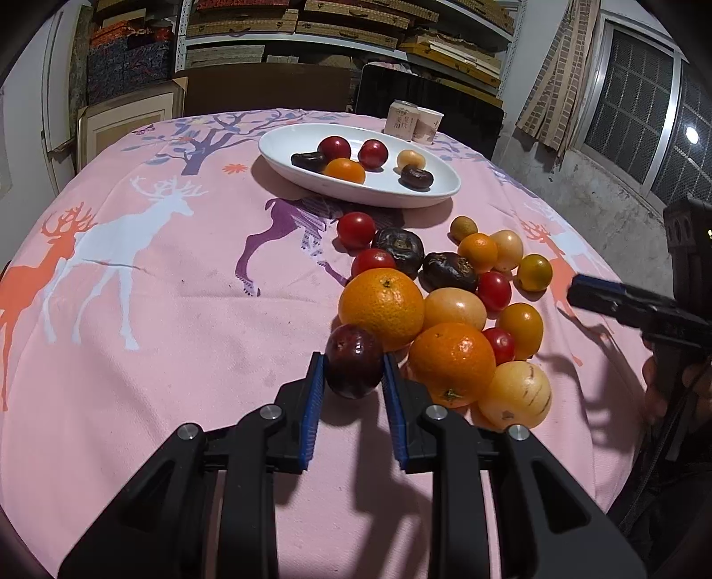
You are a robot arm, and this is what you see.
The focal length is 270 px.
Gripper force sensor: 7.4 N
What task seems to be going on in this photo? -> Sorting or moving fruit onto a plate
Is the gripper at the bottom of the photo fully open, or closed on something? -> It is closed on a dark, round fruit.
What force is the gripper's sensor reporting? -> The gripper's sensor is reporting a force of 7.4 N.
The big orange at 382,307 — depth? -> about 0.132 meters
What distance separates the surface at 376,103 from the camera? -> about 1.137 meters
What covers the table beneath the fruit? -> A pink tablecloth with deer and trees
